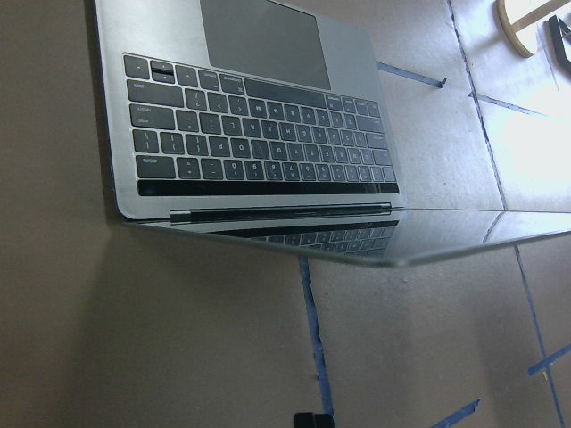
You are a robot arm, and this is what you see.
> The spot at pixel [503, 193] — depth in cm? Return JSON.
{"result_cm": 61.4}
> Need to know the nearer one: the spot at pixel [483, 359] or the spot at pixel [440, 61]. Return JSON.
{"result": "spot at pixel [483, 359]"}
> What's the 3D distance the spot at pixel [503, 193] to the spot at pixel [440, 61] in cm? Return JSON.
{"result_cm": 21.5}
> Report the point-to-point distance between the spot at pixel [89, 22] and the spot at pixel [483, 359]. (Unit: cm) Return JSON.
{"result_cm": 50.6}
> Work out how far the spot at pixel [342, 403] is from the camera's viewpoint. (Unit: cm) Return JSON.
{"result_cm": 33.9}
> I'd like the distance from the camera to the spot at pixel [472, 249]. (Unit: cm) Return JSON.
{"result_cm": 13.2}
